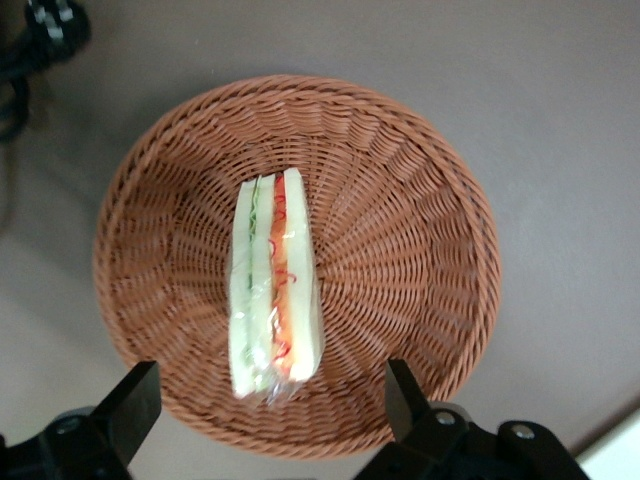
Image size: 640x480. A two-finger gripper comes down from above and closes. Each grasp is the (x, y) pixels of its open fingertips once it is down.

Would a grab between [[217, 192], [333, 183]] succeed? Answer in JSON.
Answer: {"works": false, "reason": "slips"}

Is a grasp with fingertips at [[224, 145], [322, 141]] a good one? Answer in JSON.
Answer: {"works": false, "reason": "misses"}

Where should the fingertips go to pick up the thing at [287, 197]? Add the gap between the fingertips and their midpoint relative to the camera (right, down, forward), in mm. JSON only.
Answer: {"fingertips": [[208, 320], [336, 302]], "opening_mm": 81, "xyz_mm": [-32, 41, 240]}

